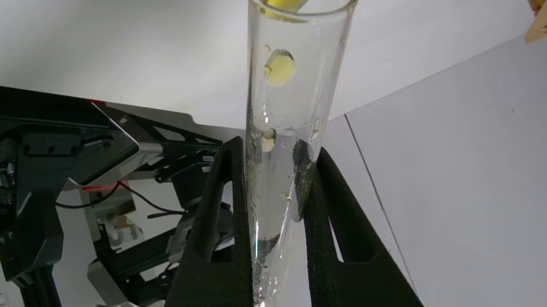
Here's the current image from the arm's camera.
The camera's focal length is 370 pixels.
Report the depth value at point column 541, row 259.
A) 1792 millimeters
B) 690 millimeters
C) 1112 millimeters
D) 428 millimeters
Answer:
B)
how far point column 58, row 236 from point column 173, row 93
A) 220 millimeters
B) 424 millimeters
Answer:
A)
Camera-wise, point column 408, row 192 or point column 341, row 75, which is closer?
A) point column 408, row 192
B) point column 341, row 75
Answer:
B)
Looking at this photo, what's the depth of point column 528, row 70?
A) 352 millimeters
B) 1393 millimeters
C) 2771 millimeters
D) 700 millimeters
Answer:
D)
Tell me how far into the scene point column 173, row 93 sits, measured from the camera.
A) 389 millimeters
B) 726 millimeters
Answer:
A)
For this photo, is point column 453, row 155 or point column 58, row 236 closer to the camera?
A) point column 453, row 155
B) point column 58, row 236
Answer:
B)
